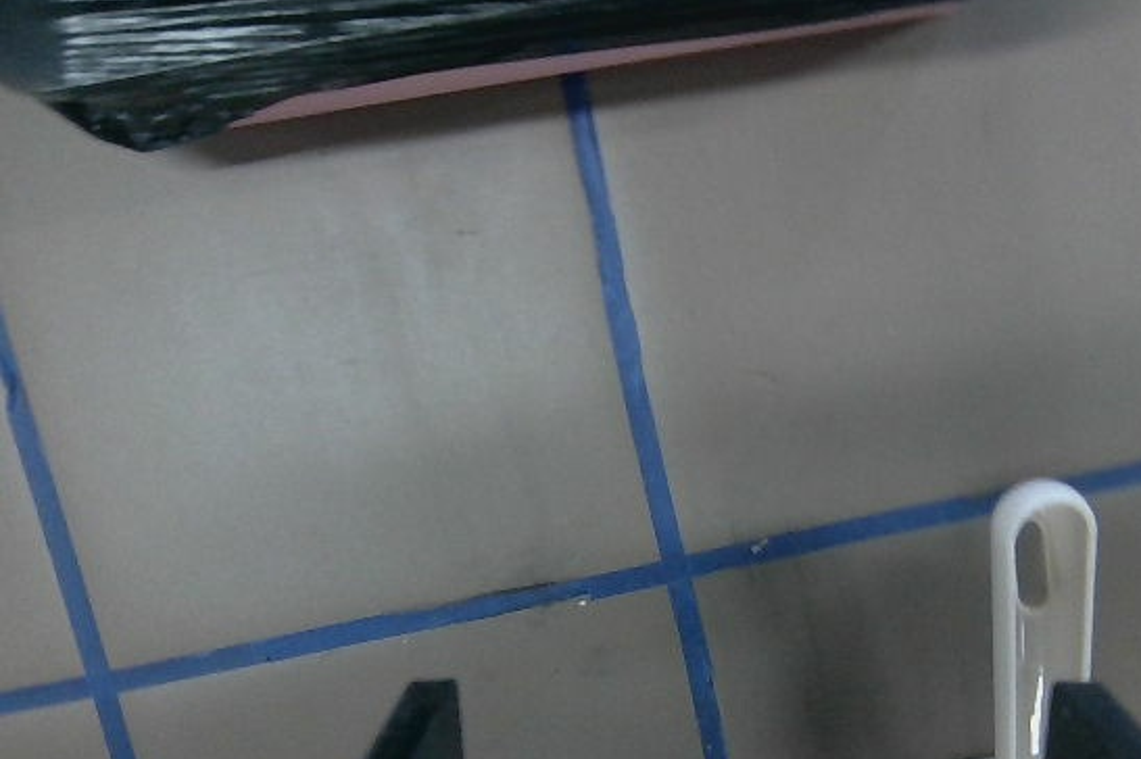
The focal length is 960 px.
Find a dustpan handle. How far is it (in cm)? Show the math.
Location: (1046, 618)
Edge pixels: (1044, 480), (1044, 739)
Size in pixels = 739 - 480 = 259 px
True size ≈ 10.8 cm
Depth = focal length · true size / size in pixels = 960 · 10.8 / 259 = 40.0 cm
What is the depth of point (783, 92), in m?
0.374
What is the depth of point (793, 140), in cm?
37.5
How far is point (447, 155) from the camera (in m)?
0.370
